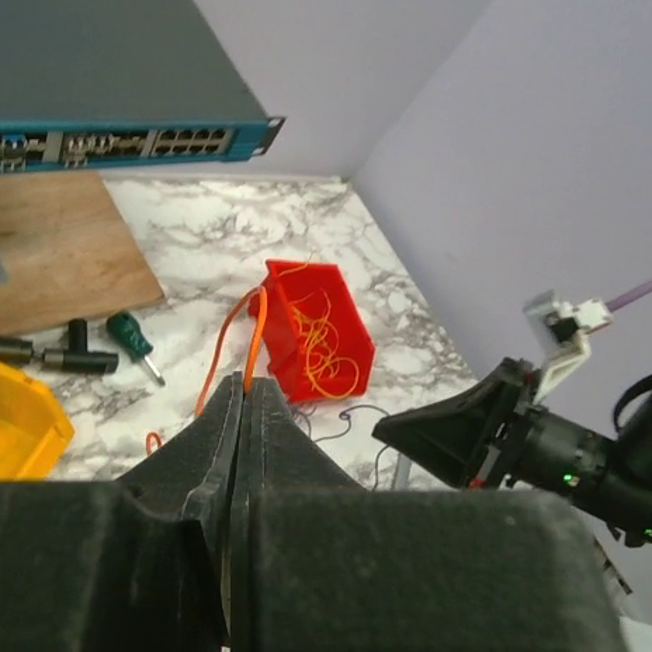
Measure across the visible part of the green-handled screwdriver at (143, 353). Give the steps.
True size: about 9.0 cm
Edges: (112, 315), (162, 375)
Size in the image = sqrt((162 - 112)^2 + (375 - 315)^2) = 78 px
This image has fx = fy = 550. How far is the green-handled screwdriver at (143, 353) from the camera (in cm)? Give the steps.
Depth = focal length * true size / size in the image = 550 * 9.0 / 78 = 63.5 cm
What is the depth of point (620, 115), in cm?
73.1
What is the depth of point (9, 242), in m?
0.619
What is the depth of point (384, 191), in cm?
104.6
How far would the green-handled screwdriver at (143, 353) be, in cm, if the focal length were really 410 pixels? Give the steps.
Depth = focal length * true size / size in the image = 410 * 9.0 / 78 = 47.3 cm
